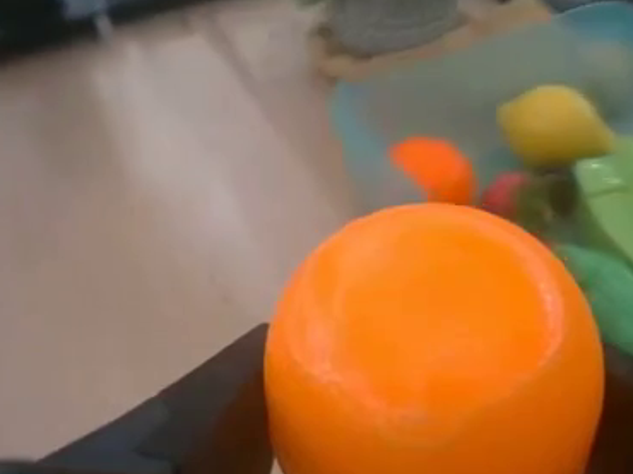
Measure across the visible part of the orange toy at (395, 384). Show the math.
True span ≈ 5.0 cm
Opposite edges: (264, 384), (603, 384)
Span in pixels = 603 - 264 = 339 px
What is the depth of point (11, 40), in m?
0.453
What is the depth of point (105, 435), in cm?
6.3
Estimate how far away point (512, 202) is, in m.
0.264
